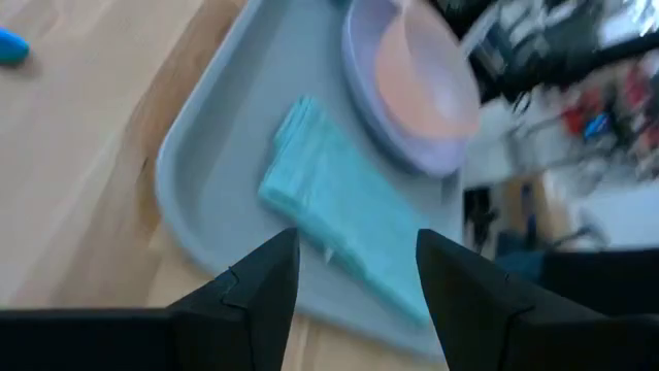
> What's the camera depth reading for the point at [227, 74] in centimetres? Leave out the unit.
27.2
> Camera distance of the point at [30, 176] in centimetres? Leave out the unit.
17.3
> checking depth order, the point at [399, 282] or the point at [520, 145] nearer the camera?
point at [399, 282]
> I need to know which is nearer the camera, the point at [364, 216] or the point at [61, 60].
point at [61, 60]
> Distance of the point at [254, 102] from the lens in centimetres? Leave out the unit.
28.6
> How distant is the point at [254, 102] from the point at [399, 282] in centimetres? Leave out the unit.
22.6
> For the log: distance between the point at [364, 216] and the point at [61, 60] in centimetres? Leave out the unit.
26.0
